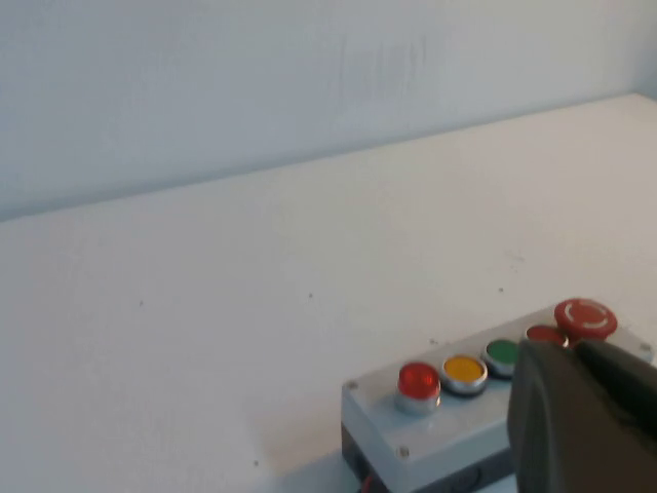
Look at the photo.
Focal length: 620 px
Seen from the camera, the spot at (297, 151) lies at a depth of 0.771 metres.
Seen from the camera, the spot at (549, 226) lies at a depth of 0.646 metres.
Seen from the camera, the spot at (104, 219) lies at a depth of 0.689 metres.
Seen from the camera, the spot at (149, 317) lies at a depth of 0.546 metres.
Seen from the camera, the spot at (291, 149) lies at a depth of 0.765 metres.
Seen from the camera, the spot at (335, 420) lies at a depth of 0.446 metres.
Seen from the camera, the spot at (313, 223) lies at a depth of 0.668 metres.
